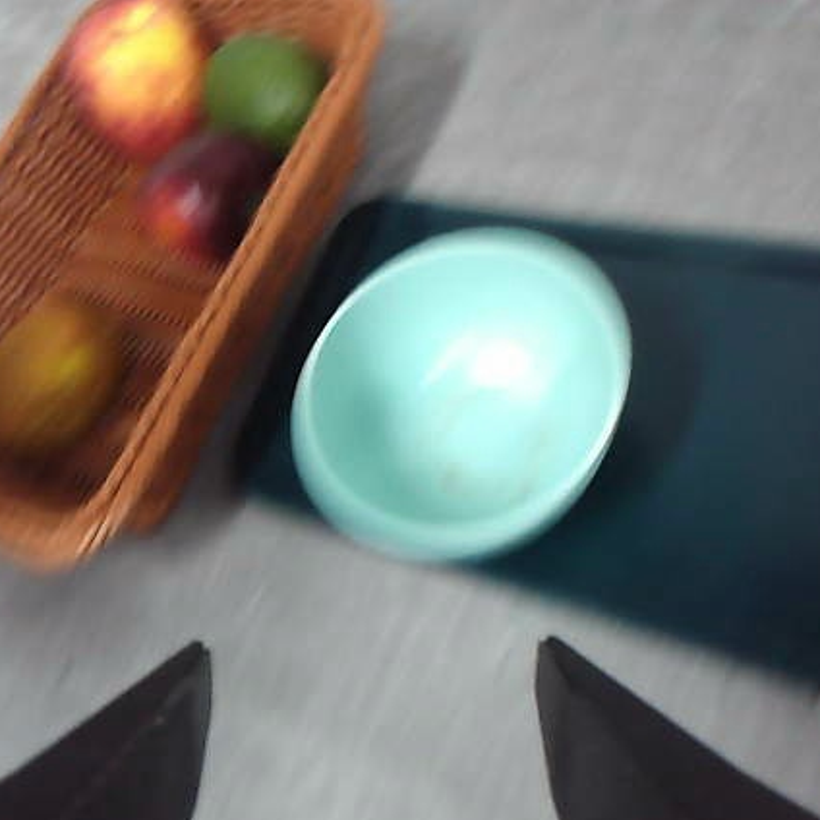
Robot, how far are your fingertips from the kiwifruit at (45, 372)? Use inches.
Roughly 12.7 inches.
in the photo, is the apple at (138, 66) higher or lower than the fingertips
Higher.
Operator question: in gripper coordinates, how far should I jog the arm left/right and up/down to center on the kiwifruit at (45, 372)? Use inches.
5.9 inches to the left, then 1.4 inches down.
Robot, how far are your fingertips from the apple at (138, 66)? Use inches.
Roughly 15.9 inches.
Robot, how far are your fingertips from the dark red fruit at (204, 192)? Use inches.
Roughly 12.6 inches.
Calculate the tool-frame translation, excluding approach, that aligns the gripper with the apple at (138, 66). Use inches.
4.5 inches to the left, then 3.8 inches up.
